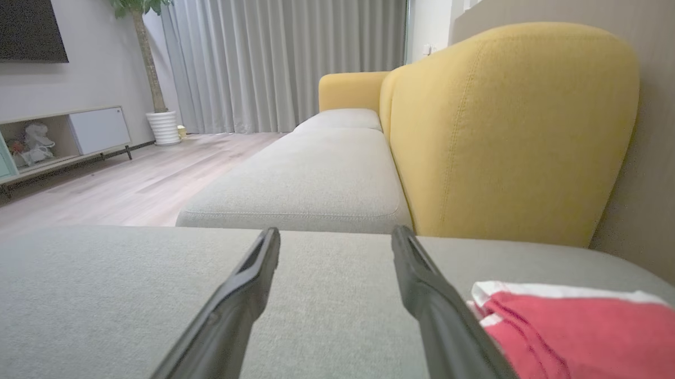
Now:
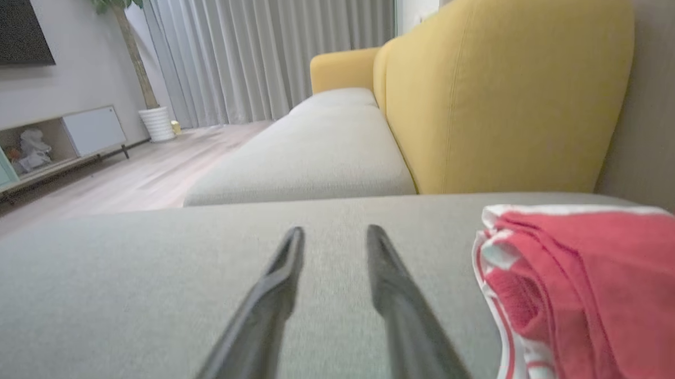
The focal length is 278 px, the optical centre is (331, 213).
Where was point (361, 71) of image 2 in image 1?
[368, 93]
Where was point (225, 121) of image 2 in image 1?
[231, 129]
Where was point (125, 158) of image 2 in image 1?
[128, 159]
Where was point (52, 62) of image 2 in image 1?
[65, 60]
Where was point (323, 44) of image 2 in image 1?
[333, 62]
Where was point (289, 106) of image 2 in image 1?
[295, 121]
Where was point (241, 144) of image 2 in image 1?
[244, 154]
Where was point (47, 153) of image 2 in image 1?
[50, 149]
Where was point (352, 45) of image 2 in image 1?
[362, 63]
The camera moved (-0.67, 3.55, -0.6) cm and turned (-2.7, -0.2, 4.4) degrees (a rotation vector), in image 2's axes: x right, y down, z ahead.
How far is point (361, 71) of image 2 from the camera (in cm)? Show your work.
In image 1: (368, 93)
Lens distortion: small
Corrected for the turn = (368, 93) rotated by (2.7, 0.2, -4.4) degrees = (360, 74)
Shift in y = 74 − 71 = 3 px, too small to triangulate
Estimated depth ≈ 254.0 cm
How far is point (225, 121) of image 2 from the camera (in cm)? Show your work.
In image 1: (231, 129)
Lens distortion: small
Corrected for the turn = (231, 129) rotated by (2.7, 0.2, -4.4) degrees = (224, 123)
Shift in y = 123 − 121 = 2 px, too small to triangulate
Estimated depth ≈ 377.9 cm
